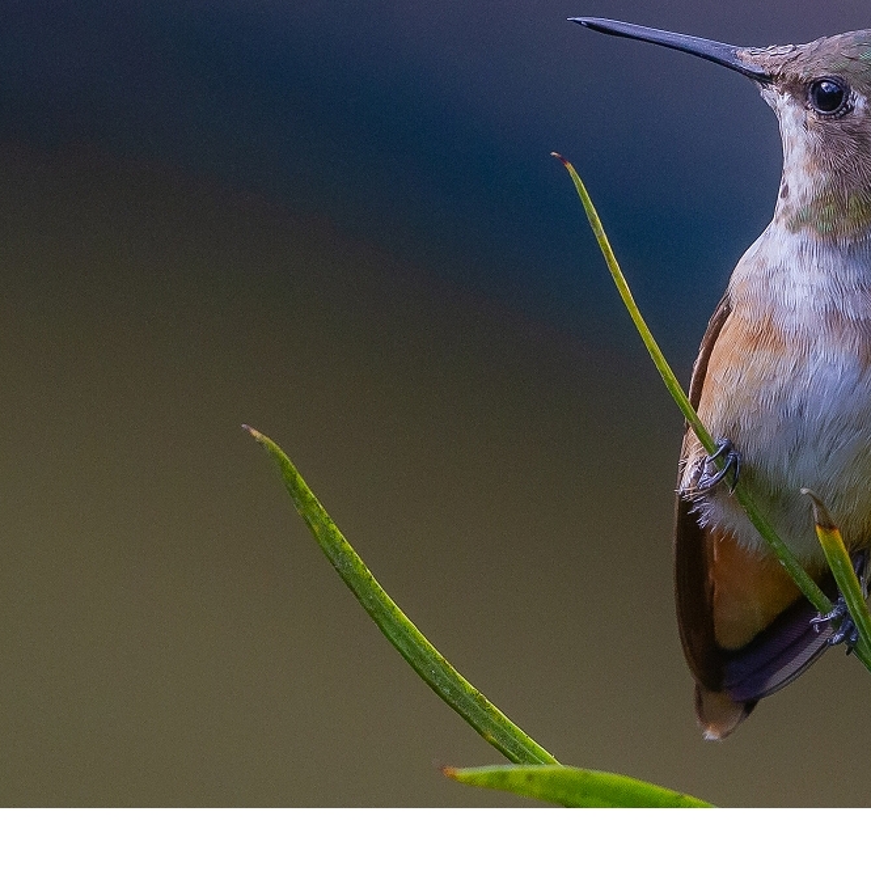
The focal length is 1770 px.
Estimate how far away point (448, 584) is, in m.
0.204
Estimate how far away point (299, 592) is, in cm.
20.4
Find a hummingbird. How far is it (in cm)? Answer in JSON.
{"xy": [823, 351], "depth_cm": 17.6}
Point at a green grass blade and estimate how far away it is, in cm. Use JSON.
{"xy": [777, 541], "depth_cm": 14.4}
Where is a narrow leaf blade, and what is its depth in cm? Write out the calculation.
Position in the image: (402, 625)
Opposite edges: (244, 425), (524, 762)
Apparent size = √((524 - 244)² + (762 - 425)²) = 438 px
True size ≈ 3.4 cm
Distance = focal length × true size / apparent size = 1770 × 3.4 / 438 = 13.7 cm
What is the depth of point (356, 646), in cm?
20.4
